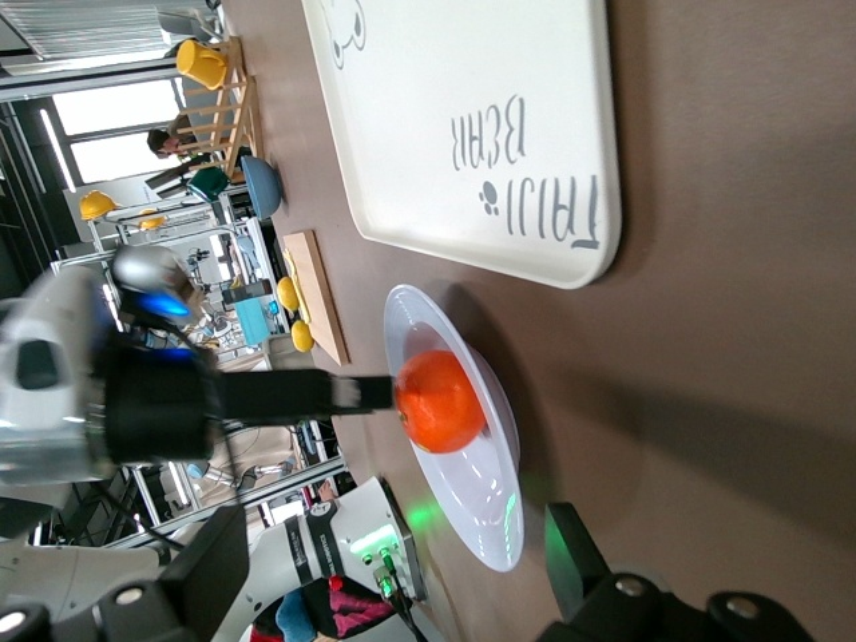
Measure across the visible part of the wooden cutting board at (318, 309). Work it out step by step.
Physical span ≈ 24.0 cm
Edges: (296, 232), (332, 357)
Span in pixels = √((332 − 296)² + (357 − 232)²) = 130 px
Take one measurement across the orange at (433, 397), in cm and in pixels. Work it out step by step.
Physical span ≈ 7.3 cm
Edges: (415, 356), (457, 450)
Span in pixels = √((457 − 415)² + (450 − 356)²) = 103 px
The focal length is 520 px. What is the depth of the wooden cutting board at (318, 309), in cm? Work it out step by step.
Distance from the camera = focal length × physical span ÷ span in pixels = 520 × 24.0 ÷ 130 = 96.0 cm
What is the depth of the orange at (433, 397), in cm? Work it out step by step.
Distance from the camera = focal length × physical span ÷ span in pixels = 520 × 7.3 ÷ 103 = 36.9 cm
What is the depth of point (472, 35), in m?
0.256
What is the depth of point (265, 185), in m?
1.041
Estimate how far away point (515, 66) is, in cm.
23.1
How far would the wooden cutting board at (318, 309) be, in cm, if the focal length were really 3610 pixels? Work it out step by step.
Distance from the camera = focal length × physical span ÷ span in pixels = 3610 × 24.0 ÷ 130 = 666.5 cm
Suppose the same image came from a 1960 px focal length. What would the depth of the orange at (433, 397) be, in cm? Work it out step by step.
Distance from the camera = focal length × physical span ÷ span in pixels = 1960 × 7.3 ÷ 103 = 138.9 cm
